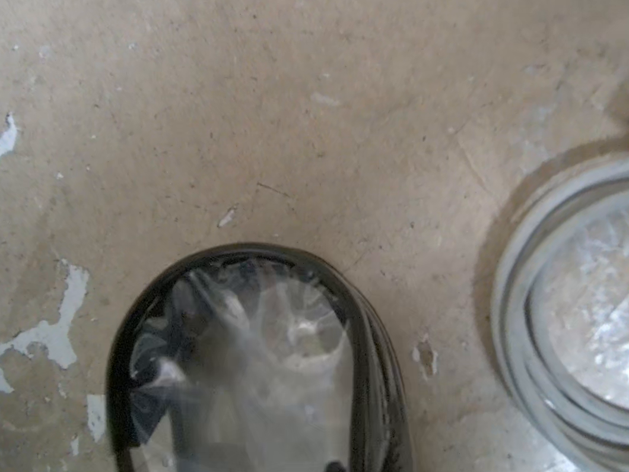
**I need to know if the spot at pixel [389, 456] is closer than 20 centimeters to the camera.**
yep

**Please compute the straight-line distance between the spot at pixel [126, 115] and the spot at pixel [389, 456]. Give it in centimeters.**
roughly 12.5 centimeters

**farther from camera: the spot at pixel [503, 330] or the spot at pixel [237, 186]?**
the spot at pixel [237, 186]

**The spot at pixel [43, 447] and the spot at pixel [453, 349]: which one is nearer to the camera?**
the spot at pixel [453, 349]

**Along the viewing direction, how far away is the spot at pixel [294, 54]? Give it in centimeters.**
roughly 12.1 centimeters

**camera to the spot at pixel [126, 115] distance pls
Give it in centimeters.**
roughly 14.0 centimeters

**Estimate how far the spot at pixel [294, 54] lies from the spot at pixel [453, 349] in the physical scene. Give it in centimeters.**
roughly 9.0 centimeters

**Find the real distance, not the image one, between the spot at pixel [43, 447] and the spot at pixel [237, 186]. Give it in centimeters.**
roughly 11.4 centimeters

